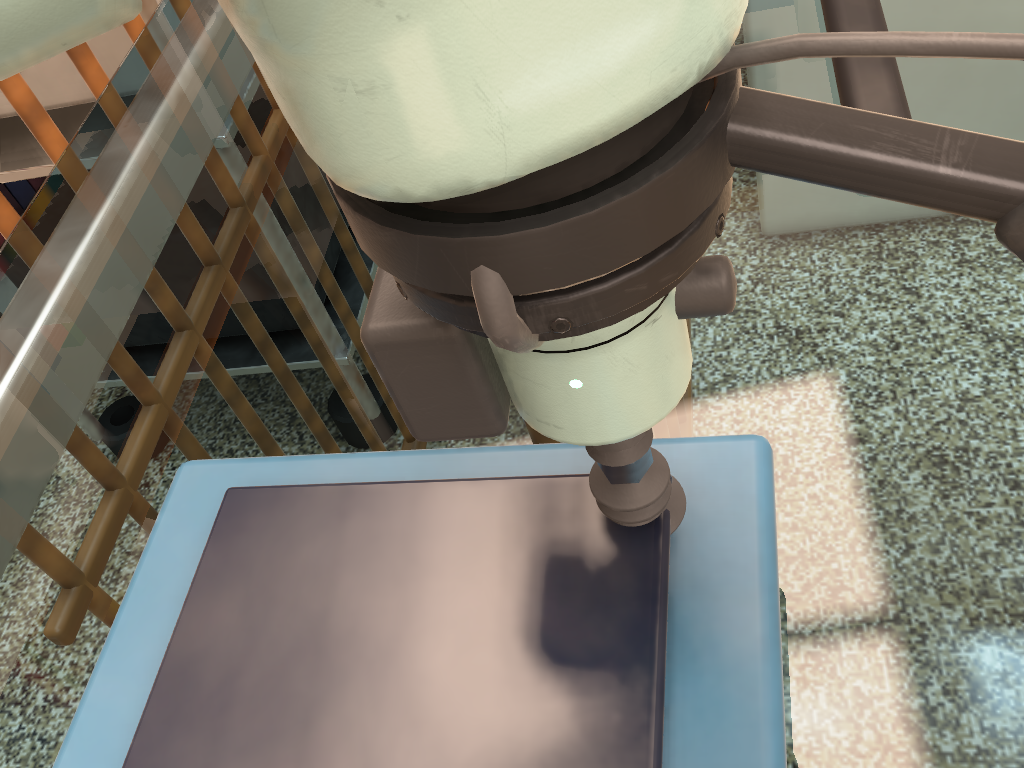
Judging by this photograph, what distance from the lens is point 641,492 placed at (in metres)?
0.235

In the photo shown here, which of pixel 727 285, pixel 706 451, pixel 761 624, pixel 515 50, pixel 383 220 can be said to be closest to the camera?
pixel 515 50

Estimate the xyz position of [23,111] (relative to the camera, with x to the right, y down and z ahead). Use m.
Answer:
(-0.319, -0.178, 0.641)

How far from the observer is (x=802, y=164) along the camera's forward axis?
0.481 feet

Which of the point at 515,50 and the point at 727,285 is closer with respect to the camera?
the point at 515,50

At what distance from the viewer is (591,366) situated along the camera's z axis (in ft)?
0.596

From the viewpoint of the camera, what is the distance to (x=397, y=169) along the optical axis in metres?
0.132

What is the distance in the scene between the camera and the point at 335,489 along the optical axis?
0.275 meters

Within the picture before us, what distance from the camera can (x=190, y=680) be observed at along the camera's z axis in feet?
0.808

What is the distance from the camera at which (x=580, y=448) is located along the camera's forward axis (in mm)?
267

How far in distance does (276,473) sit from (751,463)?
137 mm

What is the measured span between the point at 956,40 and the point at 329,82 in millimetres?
82

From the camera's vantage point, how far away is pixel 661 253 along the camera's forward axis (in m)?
0.154

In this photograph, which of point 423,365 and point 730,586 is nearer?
point 423,365

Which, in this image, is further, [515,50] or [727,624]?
[727,624]

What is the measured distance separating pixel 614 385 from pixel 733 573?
71 millimetres

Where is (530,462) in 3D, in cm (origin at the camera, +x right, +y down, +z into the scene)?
(0.5, 2.1, 26.8)

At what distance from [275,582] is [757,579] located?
0.124 meters

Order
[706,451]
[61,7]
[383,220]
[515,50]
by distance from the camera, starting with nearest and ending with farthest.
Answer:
1. [61,7]
2. [515,50]
3. [383,220]
4. [706,451]

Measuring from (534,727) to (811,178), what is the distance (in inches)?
5.21

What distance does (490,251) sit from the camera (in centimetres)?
14.2

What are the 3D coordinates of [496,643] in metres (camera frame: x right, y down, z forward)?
(-0.004, 0.061, 0.231)

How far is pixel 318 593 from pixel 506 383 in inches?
3.48
